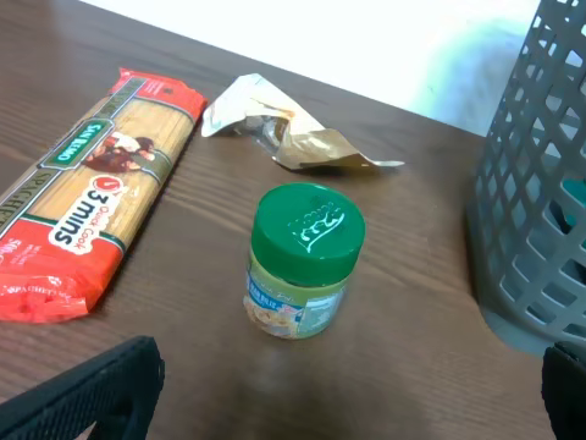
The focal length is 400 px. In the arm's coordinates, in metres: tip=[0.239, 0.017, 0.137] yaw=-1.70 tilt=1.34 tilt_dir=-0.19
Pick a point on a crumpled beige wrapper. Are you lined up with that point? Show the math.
Crumpled beige wrapper: at (281, 121)
Spot straight below the gripper: below the picture
Offset right in the picture ≈ -0.046 m
Offset up in the picture ≈ 0.324 m
Picture right, in the arm's axes = (cos(yaw), sin(yaw)) = (cos(-1.70), sin(-1.70)) = (-0.129, -0.992)
Picture up, in the arm's axes = (-sin(yaw), cos(yaw)) = (0.992, -0.129)
Move = offset right · picture right + offset up · picture up = -0.046 · (-0.129, -0.992) + 0.324 · (0.992, -0.129) = (0.327, 0.004) m
New position = tip + move = (0.239, 0.017) + (0.327, 0.004) = (0.566, 0.021) m
Distance to move = √(0.327² + 0.004²) = 0.327 m
Lined up (within 0.02 m)? 0.327 ≥ 0.02, so no
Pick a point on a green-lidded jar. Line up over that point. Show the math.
Green-lidded jar: at (307, 275)
Spot straight below the gripper: below the picture
Offset right in the picture ≈ -0.004 m
Offset up in the picture ≈ 0.096 m
Picture right, in the arm's axes = (cos(yaw), sin(yaw)) = (cos(-1.70), sin(-1.70)) = (-0.129, -0.992)
Picture up, in the arm's axes = (-sin(yaw), cos(yaw)) = (0.992, -0.129)
Move = offset right · picture right + offset up · picture up = -0.004 · (-0.129, -0.992) + 0.096 · (0.992, -0.129) = (0.096, -0.008) m
New position = tip + move = (0.239, 0.017) + (0.096, -0.008) = (0.335, 0.009) m
Distance to move = √(0.096² + (-0.008)²) = 0.096 m
Already lined up (within 0.02 m)? 0.096 ≥ 0.02, so no
